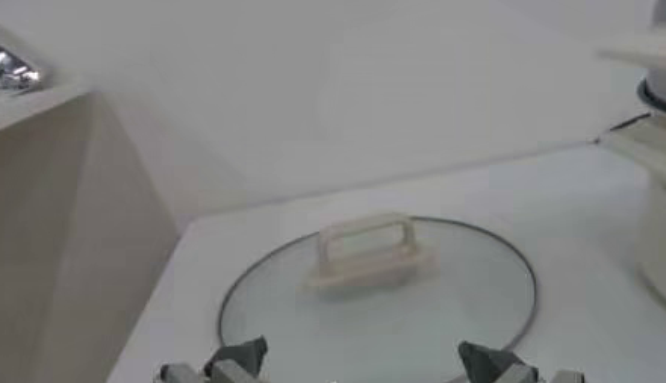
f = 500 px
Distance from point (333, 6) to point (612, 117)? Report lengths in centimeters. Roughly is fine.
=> Around 40 centimeters.
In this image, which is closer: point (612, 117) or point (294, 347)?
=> Point (294, 347).
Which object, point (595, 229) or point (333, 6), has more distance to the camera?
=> Point (333, 6), it's more distant.
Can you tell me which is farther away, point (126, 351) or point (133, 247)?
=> Point (133, 247) is further.
